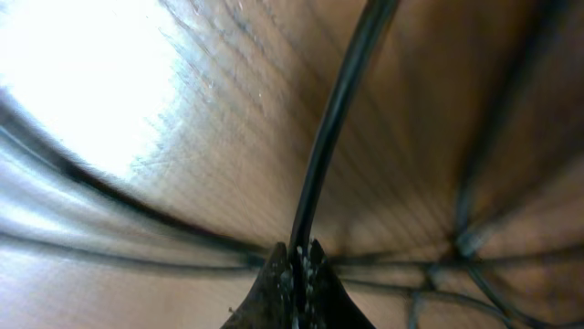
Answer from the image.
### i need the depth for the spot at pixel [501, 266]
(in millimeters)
About 132 millimeters.

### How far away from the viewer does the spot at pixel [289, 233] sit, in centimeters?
About 11.1 centimeters.

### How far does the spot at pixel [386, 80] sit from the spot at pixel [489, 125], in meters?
About 0.038 meters.

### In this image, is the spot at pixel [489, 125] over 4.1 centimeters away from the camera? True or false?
True.

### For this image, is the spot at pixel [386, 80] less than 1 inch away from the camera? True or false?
False.

